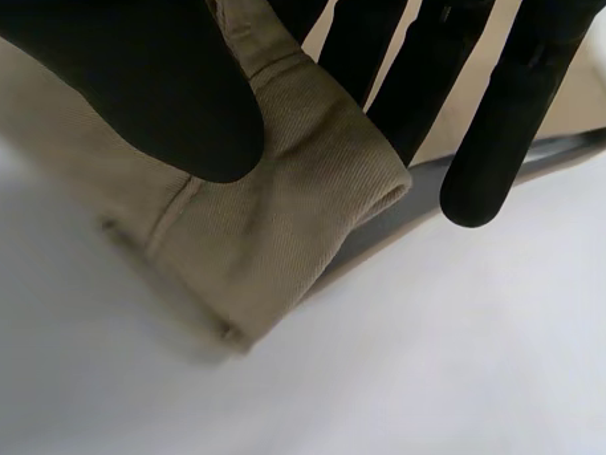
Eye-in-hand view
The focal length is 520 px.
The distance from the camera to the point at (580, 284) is 11.4 inches.
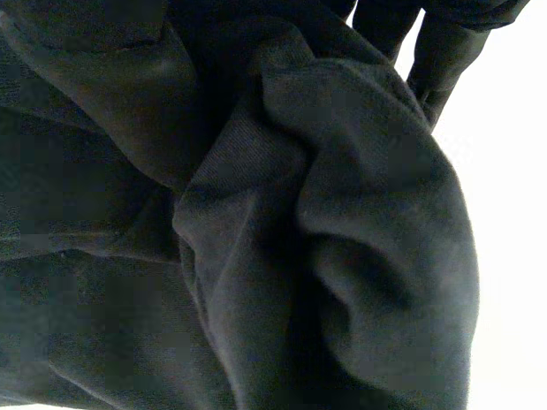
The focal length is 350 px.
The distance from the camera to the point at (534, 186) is 23.5 inches.
